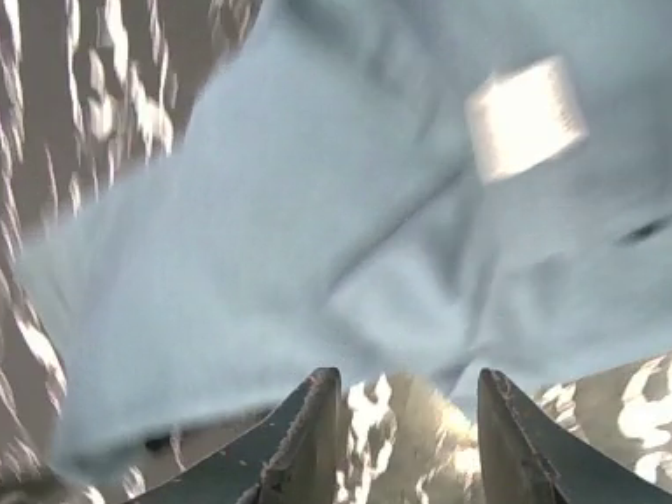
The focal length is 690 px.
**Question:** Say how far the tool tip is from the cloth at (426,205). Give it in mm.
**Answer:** 142

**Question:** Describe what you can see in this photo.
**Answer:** A rumpled light blue cloth with a white patch on it fills most of the view. It lies on a brownish surface covered in bright, wavy white marks. Two dark gripper fingers reach in from the bottom edge.

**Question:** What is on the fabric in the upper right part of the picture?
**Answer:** It is a roughly square white patch that looks like a label.

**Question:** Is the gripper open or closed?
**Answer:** It is open.

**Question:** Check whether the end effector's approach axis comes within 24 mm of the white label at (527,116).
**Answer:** Nope.

